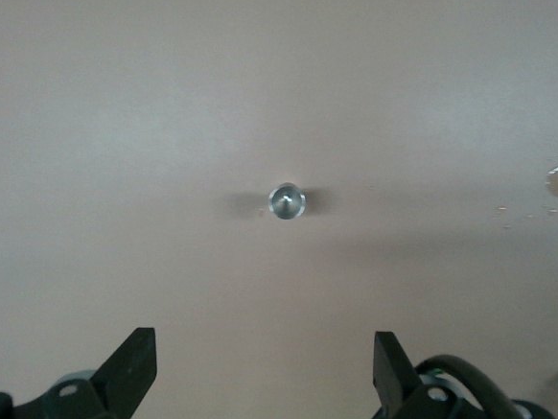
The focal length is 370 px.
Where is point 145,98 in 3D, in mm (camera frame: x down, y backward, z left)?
(-183, -613, 219)

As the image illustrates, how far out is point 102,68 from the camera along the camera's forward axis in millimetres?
609

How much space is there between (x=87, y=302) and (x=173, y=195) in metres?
0.248

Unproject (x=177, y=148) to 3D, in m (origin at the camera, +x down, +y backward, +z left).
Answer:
(-0.102, -0.623, 0.168)

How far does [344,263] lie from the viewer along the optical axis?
645 millimetres

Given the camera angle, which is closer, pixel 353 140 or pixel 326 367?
pixel 353 140

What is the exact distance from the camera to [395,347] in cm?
14.3

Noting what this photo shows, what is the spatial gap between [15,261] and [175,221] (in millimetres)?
291

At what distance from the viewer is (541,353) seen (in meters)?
0.661

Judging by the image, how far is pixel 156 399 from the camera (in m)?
0.683

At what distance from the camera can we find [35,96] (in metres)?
0.616

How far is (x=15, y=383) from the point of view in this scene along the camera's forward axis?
2.240ft

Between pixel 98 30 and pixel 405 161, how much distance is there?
54.5cm

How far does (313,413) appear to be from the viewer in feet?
2.240

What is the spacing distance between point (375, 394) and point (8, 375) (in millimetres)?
669

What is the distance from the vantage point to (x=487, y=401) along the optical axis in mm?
99

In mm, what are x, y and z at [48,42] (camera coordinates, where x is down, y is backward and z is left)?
(-269, -605, 372)

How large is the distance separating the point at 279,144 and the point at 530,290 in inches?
20.31

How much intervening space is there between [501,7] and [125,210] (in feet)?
2.309

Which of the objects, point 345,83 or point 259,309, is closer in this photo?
point 345,83

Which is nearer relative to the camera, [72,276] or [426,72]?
[426,72]
